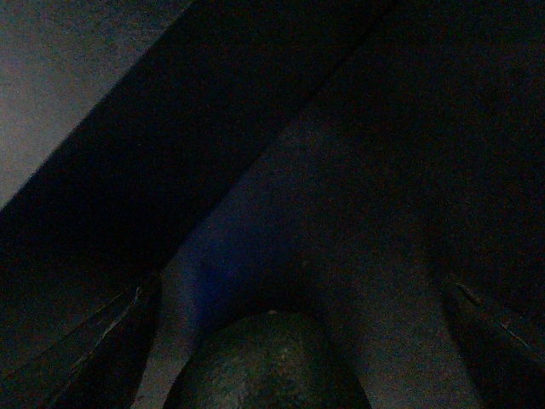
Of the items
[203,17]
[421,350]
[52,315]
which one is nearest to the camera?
[203,17]

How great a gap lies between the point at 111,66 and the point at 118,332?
5.8 centimetres

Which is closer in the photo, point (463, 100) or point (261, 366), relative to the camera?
point (261, 366)

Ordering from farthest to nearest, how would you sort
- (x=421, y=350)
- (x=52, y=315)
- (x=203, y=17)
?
(x=421, y=350) > (x=52, y=315) > (x=203, y=17)

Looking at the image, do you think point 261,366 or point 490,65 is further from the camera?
point 490,65

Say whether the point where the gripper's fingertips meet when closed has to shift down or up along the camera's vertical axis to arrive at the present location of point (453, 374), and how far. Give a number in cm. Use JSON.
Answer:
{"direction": "down", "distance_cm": 3.1}

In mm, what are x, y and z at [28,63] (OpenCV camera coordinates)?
(-51, -31, 71)

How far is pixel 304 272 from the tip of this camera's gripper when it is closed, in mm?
18

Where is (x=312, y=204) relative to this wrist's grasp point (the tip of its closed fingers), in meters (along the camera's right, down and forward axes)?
(0.007, -0.024, 0.021)

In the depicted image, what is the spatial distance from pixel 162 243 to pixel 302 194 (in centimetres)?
5.0

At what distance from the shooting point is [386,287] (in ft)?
0.380

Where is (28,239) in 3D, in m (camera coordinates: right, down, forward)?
(-0.049, 0.006, 0.067)

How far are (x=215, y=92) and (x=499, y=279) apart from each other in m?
0.108

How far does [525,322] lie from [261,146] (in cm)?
9.0

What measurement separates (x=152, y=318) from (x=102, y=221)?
0.106ft

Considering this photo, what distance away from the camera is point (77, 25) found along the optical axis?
0.236 feet

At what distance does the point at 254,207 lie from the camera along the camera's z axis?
120mm

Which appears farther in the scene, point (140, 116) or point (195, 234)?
point (195, 234)

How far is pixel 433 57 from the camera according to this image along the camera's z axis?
127 millimetres

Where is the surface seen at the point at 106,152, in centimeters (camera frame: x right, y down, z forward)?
(-3.3, -1.1, 6.8)

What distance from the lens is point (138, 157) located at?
7.4 cm

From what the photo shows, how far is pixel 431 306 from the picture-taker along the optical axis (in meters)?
0.113

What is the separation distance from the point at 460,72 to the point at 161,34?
113 mm

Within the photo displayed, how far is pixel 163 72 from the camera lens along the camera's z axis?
0.066 meters

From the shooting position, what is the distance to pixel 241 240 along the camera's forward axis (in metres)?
0.118

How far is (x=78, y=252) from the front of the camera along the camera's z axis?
8.0 cm

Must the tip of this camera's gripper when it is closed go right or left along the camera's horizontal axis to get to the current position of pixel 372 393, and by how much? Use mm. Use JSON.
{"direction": "right", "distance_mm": 25}
